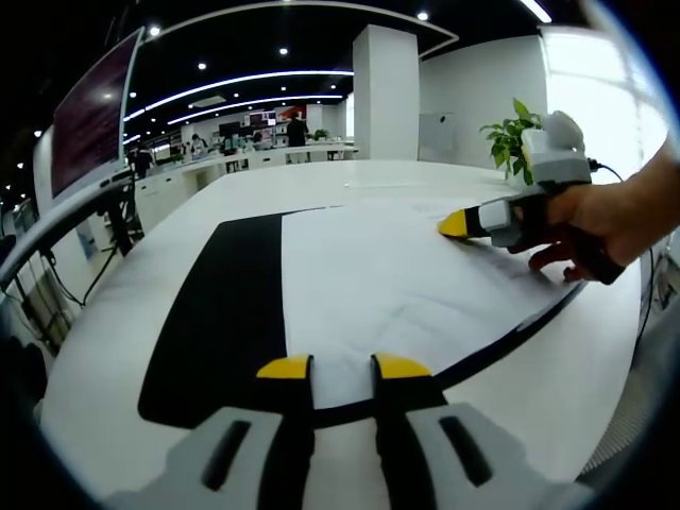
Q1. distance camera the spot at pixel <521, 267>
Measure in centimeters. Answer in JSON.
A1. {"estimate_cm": 18.1}

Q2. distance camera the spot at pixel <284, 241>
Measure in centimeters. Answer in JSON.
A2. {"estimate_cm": 26.0}

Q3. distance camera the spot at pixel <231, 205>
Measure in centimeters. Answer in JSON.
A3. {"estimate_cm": 41.8}

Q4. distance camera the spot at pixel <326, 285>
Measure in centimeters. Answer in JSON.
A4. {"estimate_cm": 18.4}

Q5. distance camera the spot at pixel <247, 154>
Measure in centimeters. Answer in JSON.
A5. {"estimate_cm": 201.3}

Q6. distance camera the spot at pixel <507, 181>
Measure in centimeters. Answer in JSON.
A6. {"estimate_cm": 78.2}

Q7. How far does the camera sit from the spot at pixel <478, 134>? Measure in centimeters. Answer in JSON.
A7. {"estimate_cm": 220.6}

